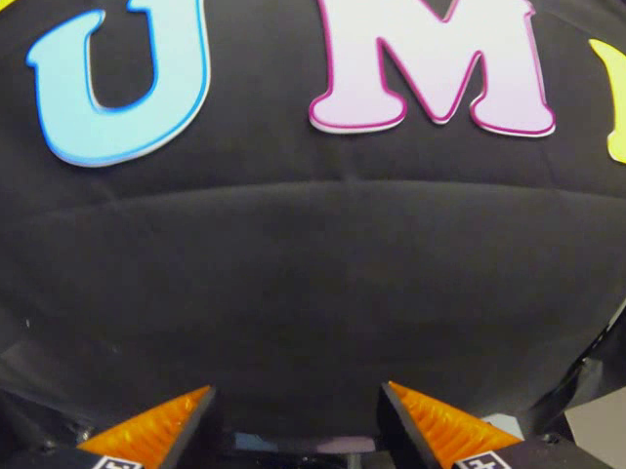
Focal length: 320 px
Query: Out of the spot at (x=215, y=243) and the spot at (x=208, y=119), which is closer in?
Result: The spot at (x=208, y=119)
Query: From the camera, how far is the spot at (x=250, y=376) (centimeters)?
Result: 56 centimeters
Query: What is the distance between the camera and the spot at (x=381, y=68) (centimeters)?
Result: 34 centimeters
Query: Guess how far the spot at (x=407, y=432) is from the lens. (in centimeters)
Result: 9 centimeters
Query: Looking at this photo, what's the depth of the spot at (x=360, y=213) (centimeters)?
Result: 42 centimeters
